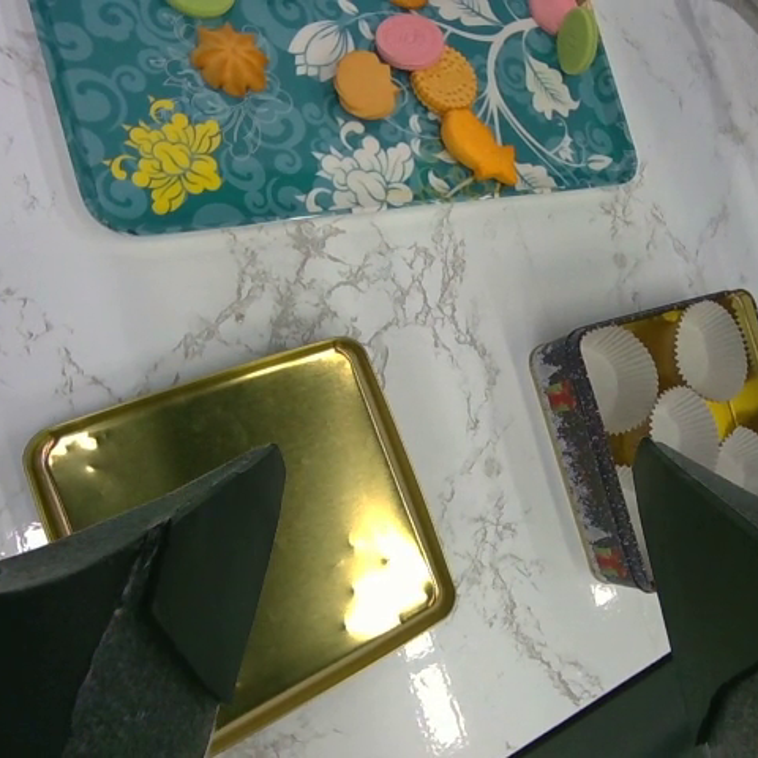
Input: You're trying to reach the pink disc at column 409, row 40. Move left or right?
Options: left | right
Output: left
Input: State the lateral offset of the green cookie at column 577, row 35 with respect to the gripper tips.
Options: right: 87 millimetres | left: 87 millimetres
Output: right: 87 millimetres
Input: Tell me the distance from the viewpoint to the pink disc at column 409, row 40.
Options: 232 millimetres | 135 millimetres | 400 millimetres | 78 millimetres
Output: 400 millimetres
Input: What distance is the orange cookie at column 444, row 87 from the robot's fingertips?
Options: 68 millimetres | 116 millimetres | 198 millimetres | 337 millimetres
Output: 337 millimetres
